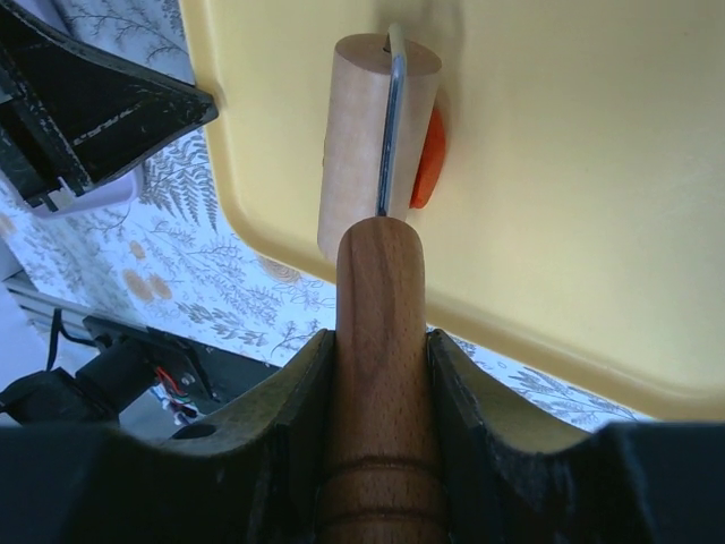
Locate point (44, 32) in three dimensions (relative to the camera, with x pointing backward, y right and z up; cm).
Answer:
(-20.8, -13.1, 9.9)

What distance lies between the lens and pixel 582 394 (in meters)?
0.263

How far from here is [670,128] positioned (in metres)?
0.172

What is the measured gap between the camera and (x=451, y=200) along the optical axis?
0.238m

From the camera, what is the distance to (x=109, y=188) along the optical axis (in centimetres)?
38.5

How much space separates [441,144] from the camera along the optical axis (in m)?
0.215

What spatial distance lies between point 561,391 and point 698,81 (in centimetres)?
17.2

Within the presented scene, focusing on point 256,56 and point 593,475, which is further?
point 256,56

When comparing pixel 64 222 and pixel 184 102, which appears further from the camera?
pixel 64 222

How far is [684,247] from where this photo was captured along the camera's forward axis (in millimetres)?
191

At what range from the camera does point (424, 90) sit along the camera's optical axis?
174mm

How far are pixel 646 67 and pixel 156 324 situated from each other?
0.483 meters

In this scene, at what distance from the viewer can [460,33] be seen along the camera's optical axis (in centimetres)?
19.3

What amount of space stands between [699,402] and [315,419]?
21.4 cm

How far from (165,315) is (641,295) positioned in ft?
1.378

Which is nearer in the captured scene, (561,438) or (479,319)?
(561,438)

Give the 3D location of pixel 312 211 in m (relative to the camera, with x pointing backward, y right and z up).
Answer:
(-0.295, -0.030, 0.036)

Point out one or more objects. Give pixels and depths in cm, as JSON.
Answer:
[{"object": "pale wooden roller barrel", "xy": [359, 136], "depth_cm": 18.3}]
